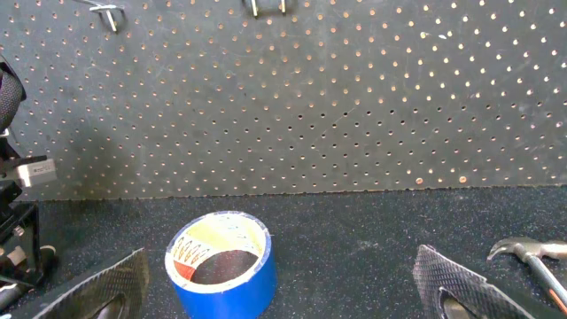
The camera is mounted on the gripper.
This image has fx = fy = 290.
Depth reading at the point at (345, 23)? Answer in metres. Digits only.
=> 0.287
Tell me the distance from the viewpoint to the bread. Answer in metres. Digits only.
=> Not visible
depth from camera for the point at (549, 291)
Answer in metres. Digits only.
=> 0.226
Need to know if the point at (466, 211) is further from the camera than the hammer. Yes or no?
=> Yes
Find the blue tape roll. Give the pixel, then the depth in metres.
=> (221, 264), 0.288 m
